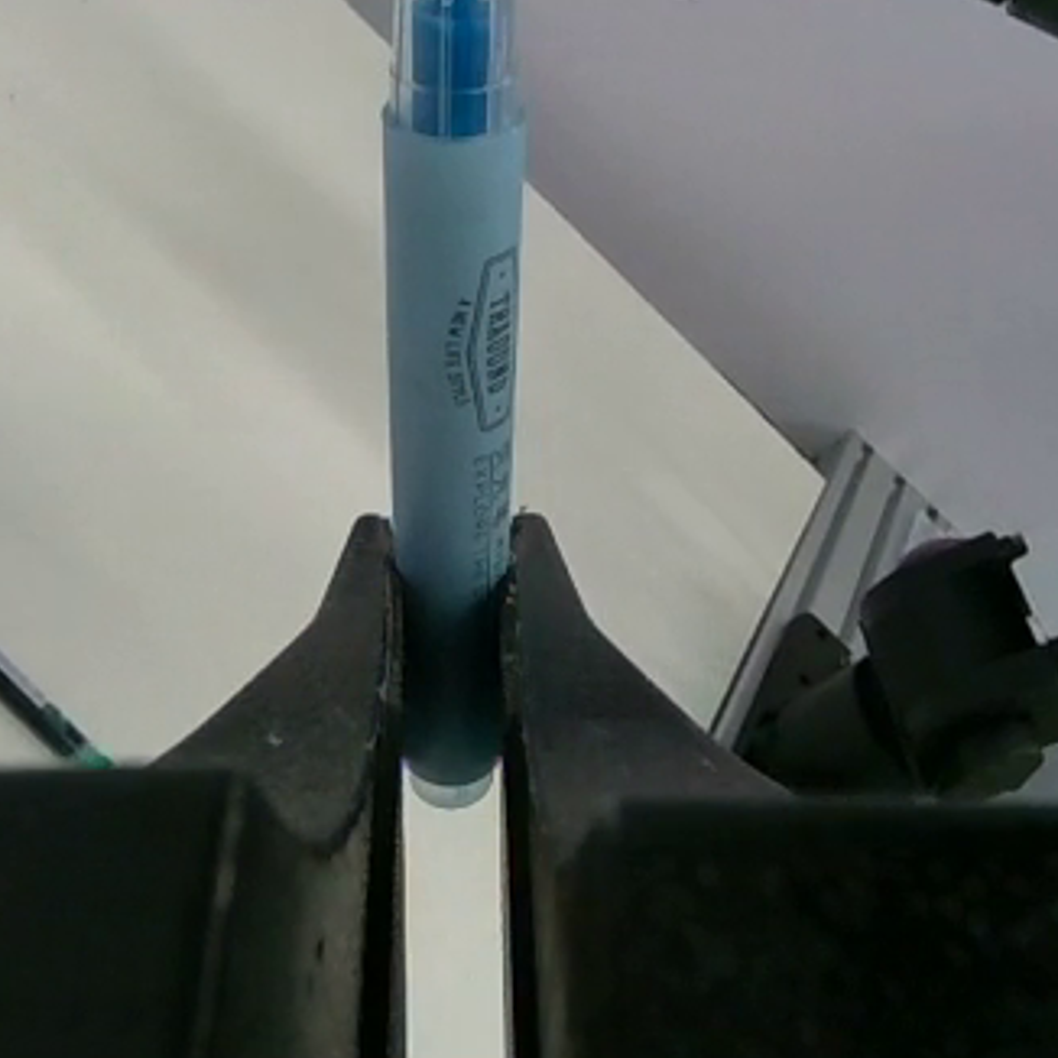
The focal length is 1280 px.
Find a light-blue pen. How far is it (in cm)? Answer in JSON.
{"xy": [455, 118], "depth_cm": 9.9}
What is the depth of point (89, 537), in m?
0.447
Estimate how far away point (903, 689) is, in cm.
50.0
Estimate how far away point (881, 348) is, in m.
0.806
